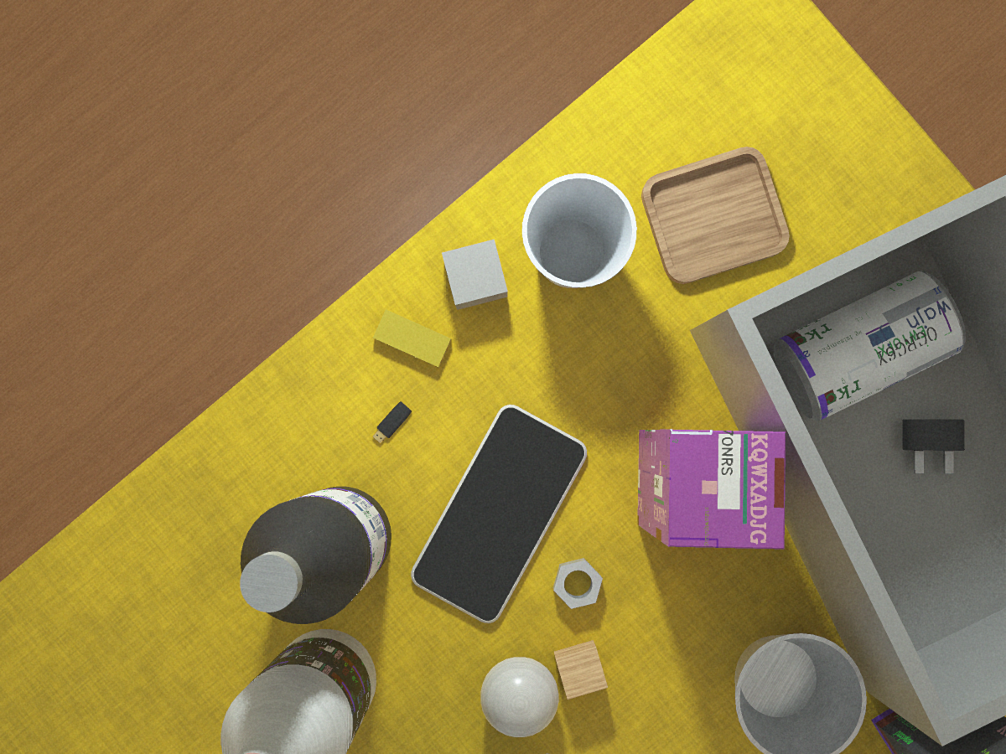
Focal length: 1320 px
1. The can at (869, 345) is how far from the camera (centimetres)? Tell me briefly.
Around 92.5 cm.
2. What's the camera's distance to the cube at (475, 274) (centimetres)? Tell me briefly.
It's 95.8 cm away.
3. What's the depth of the plug at (391, 421) in this frame (centimetres)? Tell me briefly.
The camera is 98.7 cm from the plug at (391, 421).
4. Estimate depth: the ball at (519, 697). In centimetres, please. Tell me briefly.
The depth is 92.9 cm.
5. The spot at pixel (528, 211) or the spot at pixel (873, 11): which one is farther away from the camera? Tell me briefly.
The spot at pixel (873, 11) is further away.
6. Which is nearer to us in this shot, the spot at pixel (82, 240) or the spot at pixel (773, 167)? Tell me briefly.
The spot at pixel (773, 167) is closer to the camera.
7. Which has the larger distance to the camera, the spot at pixel (609, 260) or the spot at pixel (444, 110)? Tell me briefly.
The spot at pixel (444, 110) is the farther one.
8. Find the depth of the spot at pixel (499, 676). In centimetres, please. Tell me briefly.
About 94.0 cm.
